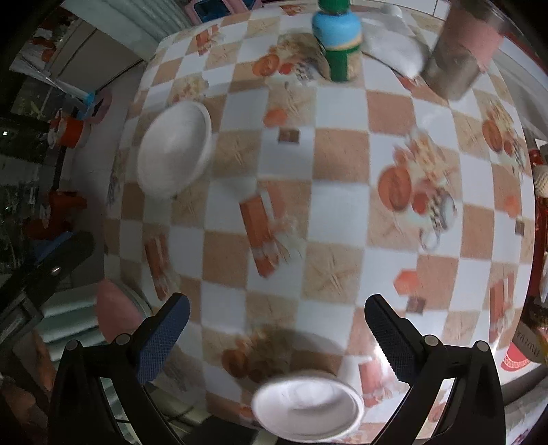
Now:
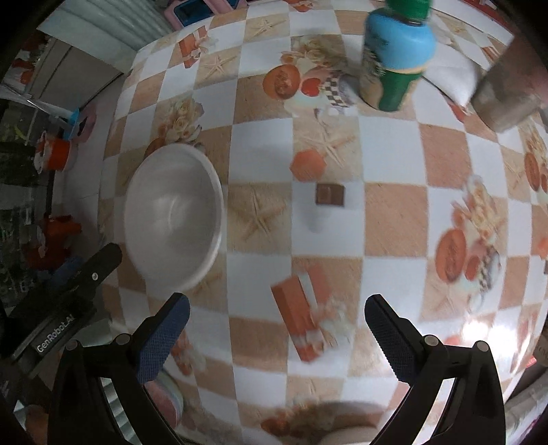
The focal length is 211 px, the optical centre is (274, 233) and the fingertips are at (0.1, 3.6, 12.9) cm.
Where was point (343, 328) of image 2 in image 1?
[295, 241]
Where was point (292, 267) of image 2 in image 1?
[257, 187]
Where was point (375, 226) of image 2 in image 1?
[322, 158]
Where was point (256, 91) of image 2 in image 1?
[247, 72]
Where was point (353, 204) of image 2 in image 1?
[305, 143]
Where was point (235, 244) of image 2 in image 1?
[217, 172]
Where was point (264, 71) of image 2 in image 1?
[255, 58]
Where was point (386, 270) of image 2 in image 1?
[332, 192]
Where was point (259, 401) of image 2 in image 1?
[221, 324]
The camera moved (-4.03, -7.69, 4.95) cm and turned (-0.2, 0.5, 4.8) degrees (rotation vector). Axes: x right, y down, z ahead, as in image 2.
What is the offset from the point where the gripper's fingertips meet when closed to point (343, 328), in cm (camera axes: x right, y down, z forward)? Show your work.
Match in image 1: (295, 241)
Lens distortion: too large to triangulate
Depth ≈ 16.4 cm
Right of the camera ≈ 6.0 cm
Down from the camera ≈ 8.3 cm
From the fingertips = (right, down, depth) - fingertips = (6.0, 8.3, 16.4) - (0.1, 3.6, 12.9) = (5.9, 4.7, 3.5) cm
If I closed now, would that point be between the fingertips? no
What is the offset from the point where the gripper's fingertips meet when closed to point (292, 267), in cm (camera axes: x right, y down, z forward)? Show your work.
Match in image 1: (257, 187)
Lens distortion: small
Corrected for the turn = (257, 187) rotated by (0.2, -0.5, -4.8) degrees = (251, 188)
Disparity in y = 188 - 267 = -79 px
Pixels from centre = 188 - 233 = -45 px
Depth = (focal length × move down - pixels from centre × move ahead) / disparity = (211 × (-7.69) - (-45) × 4.95) / (-79) = (-1622.59 - (-222.75)) / (-79) = -1399.84 / (-79) = 17.7 cm
Right of the camera = (x - centre x) × depth / focal length = (292 - 274) × 17.7 / 211 = 1.5 cm
Down from the camera = (y - centre y) × depth / focal length = (267 - 233) × 17.7 / 211 = 2.9 cm
From the fingertips = (right, down, depth) - fingertips = (1.5, 2.9, 17.7) - (0.1, 3.6, 12.9) = (1.4, -0.7, 4.8) cm
If I closed now, would that point be between the fingertips? no
